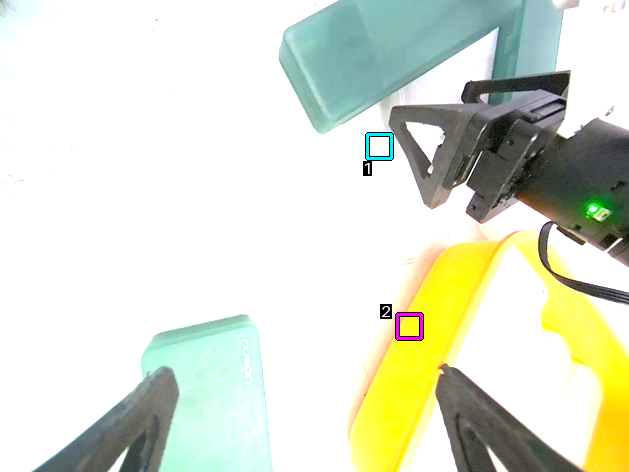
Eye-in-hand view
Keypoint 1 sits 23.9 centimeters from the camera.
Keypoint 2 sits 23.0 centimeters from the camera.
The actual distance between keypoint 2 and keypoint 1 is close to 15.1 centimeters.
